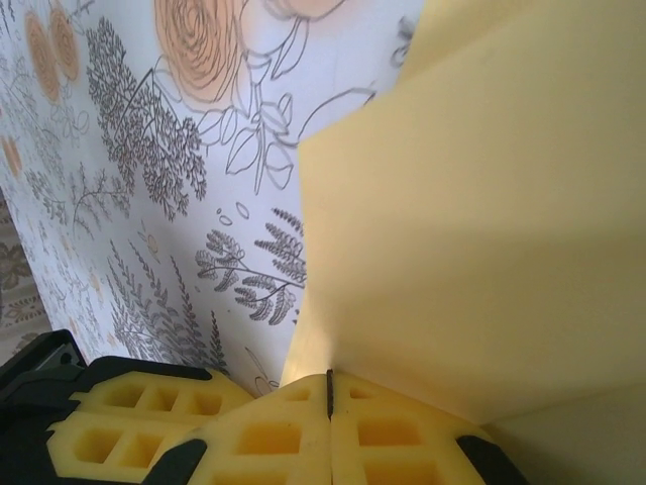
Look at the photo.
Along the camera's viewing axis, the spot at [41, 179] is 27.6 centimetres out.
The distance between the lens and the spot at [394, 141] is 6.2 centimetres.
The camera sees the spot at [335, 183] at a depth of 7.4 centimetres.
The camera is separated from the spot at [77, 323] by 35.5 centimetres.
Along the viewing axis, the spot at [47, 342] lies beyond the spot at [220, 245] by 3.4 centimetres.
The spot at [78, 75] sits 15.9 centimetres from the camera.
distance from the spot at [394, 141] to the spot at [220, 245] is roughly 7.0 centimetres
